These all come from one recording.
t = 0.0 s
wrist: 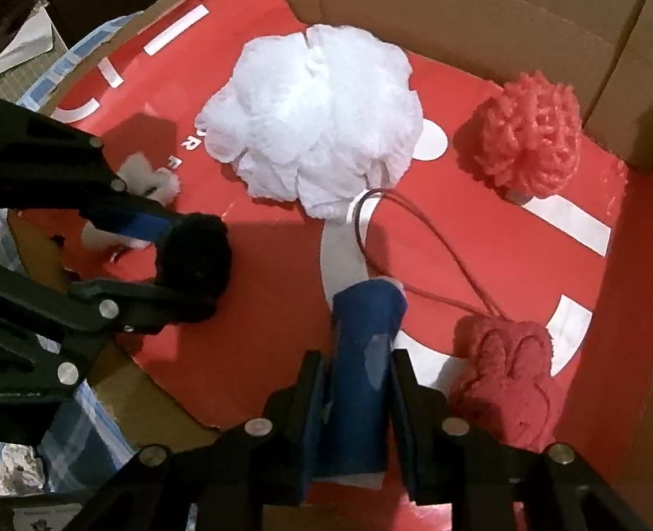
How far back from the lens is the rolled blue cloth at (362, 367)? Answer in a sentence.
The rolled blue cloth at (362, 367) has a depth from the camera of 108mm.
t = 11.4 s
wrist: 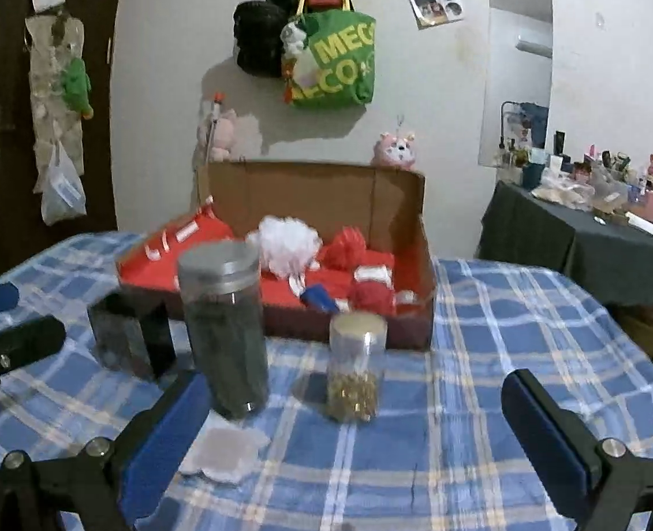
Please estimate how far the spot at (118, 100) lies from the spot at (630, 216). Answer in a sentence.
Going straight from the spot at (118, 100) to the spot at (630, 216) covers 2195mm.
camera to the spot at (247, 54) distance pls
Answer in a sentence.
The range from the camera to the spot at (247, 54) is 1125mm.
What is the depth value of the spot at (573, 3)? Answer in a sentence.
The image puts the spot at (573, 3) at a depth of 917mm.
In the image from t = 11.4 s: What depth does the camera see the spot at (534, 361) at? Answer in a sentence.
The estimated depth of the spot at (534, 361) from the camera is 309mm.
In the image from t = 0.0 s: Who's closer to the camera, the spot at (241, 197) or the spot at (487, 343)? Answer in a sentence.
Between the spot at (241, 197) and the spot at (487, 343), the lens is nearest to the spot at (487, 343).
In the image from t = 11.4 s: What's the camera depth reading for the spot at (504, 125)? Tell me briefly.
The spot at (504, 125) lies at roughly 1208mm from the camera.
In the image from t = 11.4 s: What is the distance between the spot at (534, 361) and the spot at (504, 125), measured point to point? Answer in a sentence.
The Euclidean distance from the spot at (534, 361) to the spot at (504, 125) measures 1222mm.
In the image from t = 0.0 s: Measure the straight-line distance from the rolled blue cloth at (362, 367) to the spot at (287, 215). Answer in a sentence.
The rolled blue cloth at (362, 367) and the spot at (287, 215) sit about 85mm from each other.
